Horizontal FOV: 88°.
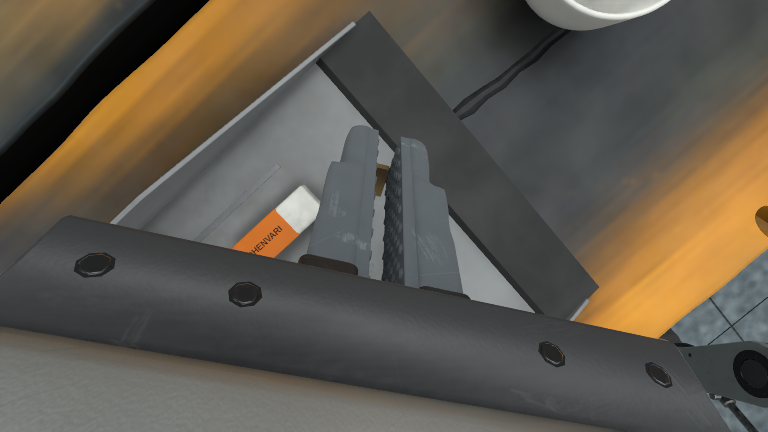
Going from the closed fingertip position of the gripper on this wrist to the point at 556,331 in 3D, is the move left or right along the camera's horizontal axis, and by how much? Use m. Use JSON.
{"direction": "right", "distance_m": 0.031}

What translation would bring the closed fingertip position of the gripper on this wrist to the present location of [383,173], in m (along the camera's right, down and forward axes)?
(0.000, 0.007, 0.003)

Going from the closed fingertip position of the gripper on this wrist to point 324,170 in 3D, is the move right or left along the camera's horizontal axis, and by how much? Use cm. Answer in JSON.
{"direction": "left", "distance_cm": 3.8}

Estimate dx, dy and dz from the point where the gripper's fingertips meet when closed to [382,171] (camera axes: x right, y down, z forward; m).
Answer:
(0.000, 0.006, 0.002)

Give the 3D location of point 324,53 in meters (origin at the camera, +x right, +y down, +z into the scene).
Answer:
(-0.036, -0.099, 0.241)

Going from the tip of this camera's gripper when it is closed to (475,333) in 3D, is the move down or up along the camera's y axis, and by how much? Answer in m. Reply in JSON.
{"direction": "down", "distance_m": 0.042}

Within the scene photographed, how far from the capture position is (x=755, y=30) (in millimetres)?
258

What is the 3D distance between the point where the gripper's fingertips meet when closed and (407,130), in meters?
0.107

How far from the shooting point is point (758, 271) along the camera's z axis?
42.99 inches

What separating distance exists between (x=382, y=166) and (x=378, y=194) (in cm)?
1.2

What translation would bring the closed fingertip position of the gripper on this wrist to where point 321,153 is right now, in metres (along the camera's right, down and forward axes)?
(-0.039, -0.017, 0.102)

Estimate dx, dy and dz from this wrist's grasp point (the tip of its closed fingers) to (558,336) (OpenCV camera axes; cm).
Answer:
(3.1, 4.4, -8.1)

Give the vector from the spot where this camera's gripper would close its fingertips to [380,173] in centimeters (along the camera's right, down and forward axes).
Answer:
(-0.1, 0.7, 0.3)

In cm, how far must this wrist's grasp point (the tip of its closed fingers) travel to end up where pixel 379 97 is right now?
11.0

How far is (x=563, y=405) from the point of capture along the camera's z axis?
5.9 cm

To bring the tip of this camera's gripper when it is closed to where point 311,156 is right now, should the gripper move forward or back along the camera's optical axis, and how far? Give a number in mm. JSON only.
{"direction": "forward", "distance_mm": 102}

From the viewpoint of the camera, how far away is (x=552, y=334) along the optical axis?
7.0 centimetres

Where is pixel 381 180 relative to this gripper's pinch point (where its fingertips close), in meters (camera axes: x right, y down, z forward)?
(0.000, 0.009, 0.005)
